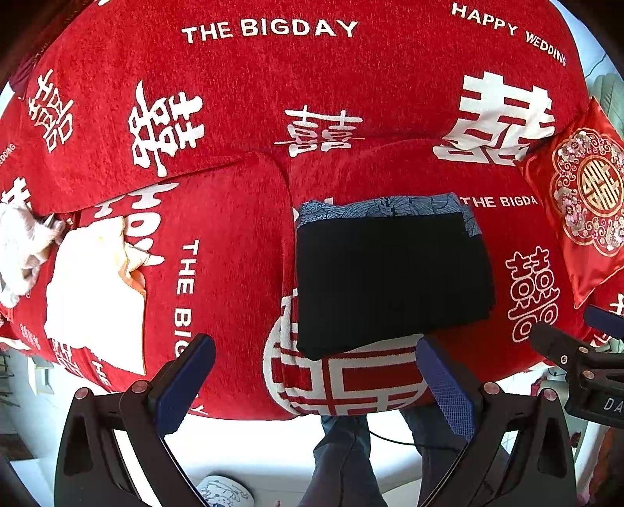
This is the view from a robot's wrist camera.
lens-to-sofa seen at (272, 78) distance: 34 cm
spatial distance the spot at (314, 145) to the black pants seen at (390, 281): 37 cm
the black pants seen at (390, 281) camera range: 29 cm
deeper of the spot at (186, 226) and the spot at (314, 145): The spot at (314, 145)
